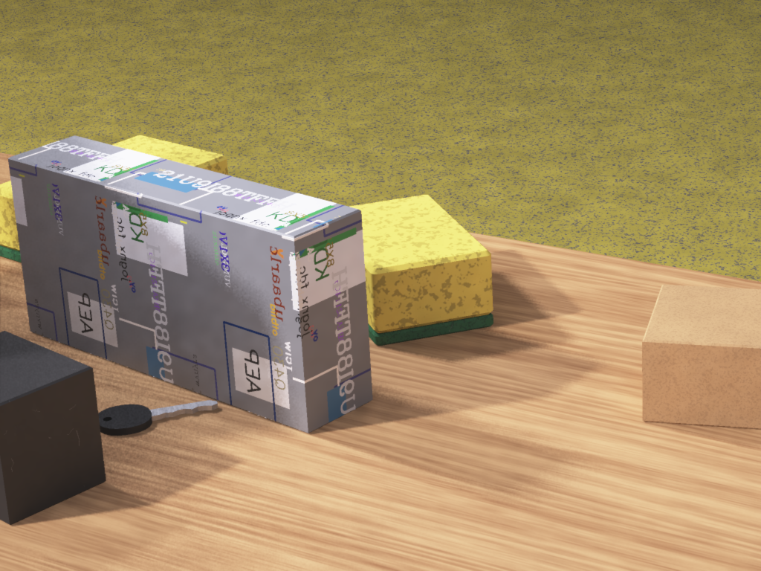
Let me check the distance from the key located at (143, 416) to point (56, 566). The Euclidean distance from the key located at (143, 416) to point (56, 566) measures 4.8 in.
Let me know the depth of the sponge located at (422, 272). The estimated depth of the sponge located at (422, 272) from the camera is 36.1 in.
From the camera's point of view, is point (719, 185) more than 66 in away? yes
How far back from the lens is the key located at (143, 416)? The key located at (143, 416) is at a depth of 33.8 in.
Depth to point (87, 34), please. Point (87, 34) has a depth from the camera of 154.7 in.
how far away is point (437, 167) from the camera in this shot From the viewpoint of this photo, point (437, 167) is 119.9 in away.
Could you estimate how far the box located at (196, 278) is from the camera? Along the camera's viewing axis, the box located at (196, 278) is 33.8 in out.
